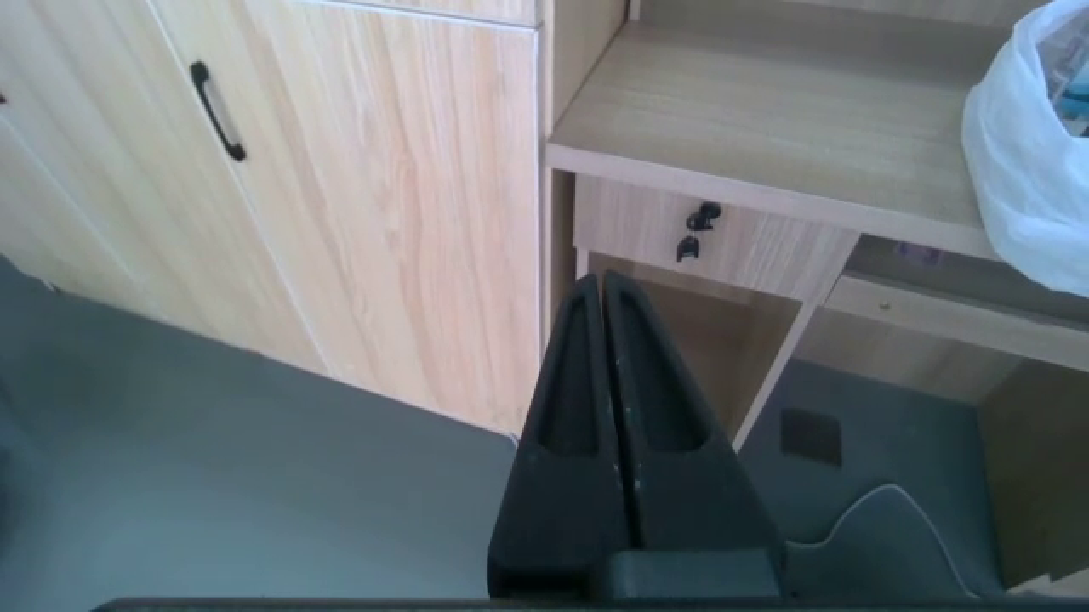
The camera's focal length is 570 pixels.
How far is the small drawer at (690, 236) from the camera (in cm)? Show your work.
Actual size ≈ 28.2 cm
Endpoints: (575, 212), (842, 269)
Apparent size = sqrt((842 - 575)^2 + (269 - 212)^2) = 273 px
Distance = focal length * actual size / apparent size = 570 * 28.2 / 273 = 58.9 cm
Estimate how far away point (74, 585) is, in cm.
90.9
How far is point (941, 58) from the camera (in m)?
0.69
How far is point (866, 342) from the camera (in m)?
1.14
